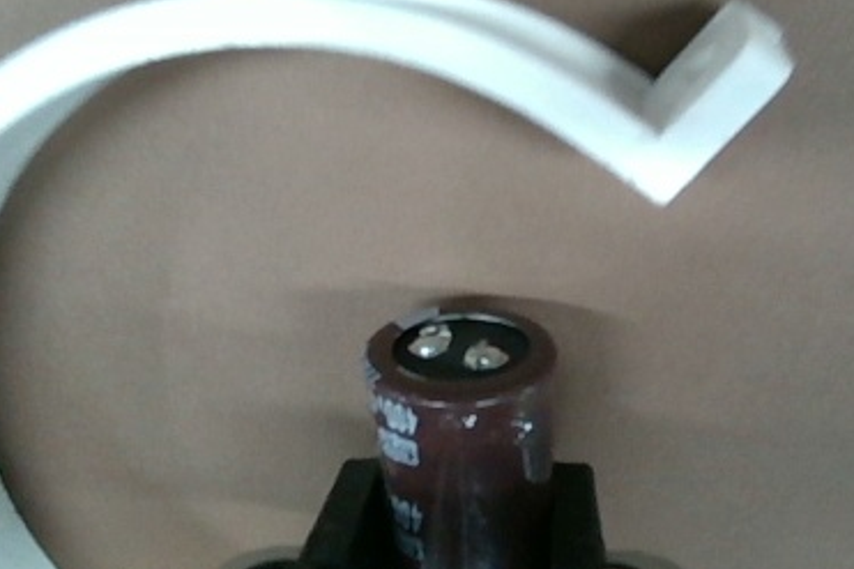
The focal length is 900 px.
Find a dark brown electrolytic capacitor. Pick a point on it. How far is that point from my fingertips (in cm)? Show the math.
Where the fingertips would meet: pixel (464, 545), depth ≈ 16.4 cm
Dark brown electrolytic capacitor: pixel (459, 376), depth ≈ 13.4 cm
Forward = object depth − fingertip depth = 13.4 − 16.4 = -3.0 cm
Right of the fingertips ≈ 0.1 cm
Down from the fingertips ≈ -3.7 cm
Straight-line distance = √(forward² + right² + down²) = √((-3.0)² + 0.1² + (-3.7)²) = 4.8 cm
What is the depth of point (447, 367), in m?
0.136
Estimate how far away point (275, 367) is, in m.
0.163
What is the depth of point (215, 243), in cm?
15.5
